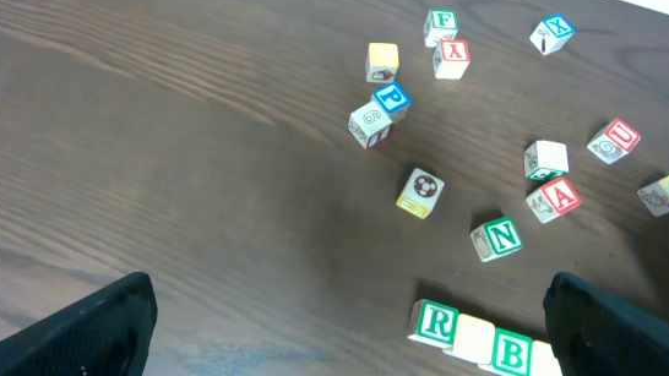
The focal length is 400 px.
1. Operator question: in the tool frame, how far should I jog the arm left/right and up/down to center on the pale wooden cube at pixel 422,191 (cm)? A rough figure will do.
7 centimetres right, 11 centimetres down.
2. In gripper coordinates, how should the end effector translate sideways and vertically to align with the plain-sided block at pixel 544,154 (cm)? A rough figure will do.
19 centimetres right, 10 centimetres down.
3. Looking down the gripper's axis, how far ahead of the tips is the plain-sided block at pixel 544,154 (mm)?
Roughly 274 millimetres.
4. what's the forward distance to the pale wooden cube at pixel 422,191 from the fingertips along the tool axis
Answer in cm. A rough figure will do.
Roughly 23 centimetres.
